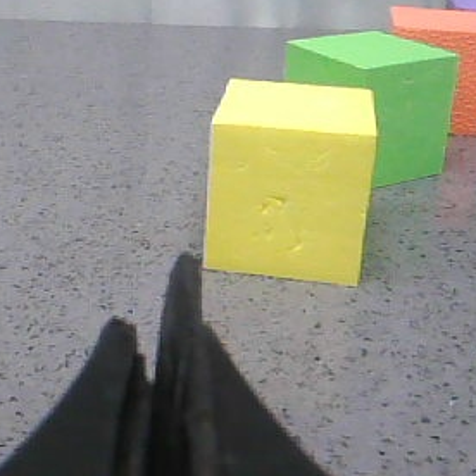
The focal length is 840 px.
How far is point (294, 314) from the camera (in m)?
0.304
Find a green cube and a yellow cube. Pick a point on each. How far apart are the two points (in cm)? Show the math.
Green cube: pixel (409, 75), depth ≈ 39.8 cm
Yellow cube: pixel (294, 147), depth ≈ 30.7 cm
Difference across the image ≈ 7.8 cm
Depth difference = 39.8 - 30.7 = 9.1 cm
Distance = √(difference across the image² + depth difference²) = √(7.8² + 9.1²) = 12.0 cm
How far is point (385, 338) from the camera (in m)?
0.292
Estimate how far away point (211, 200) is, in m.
0.322
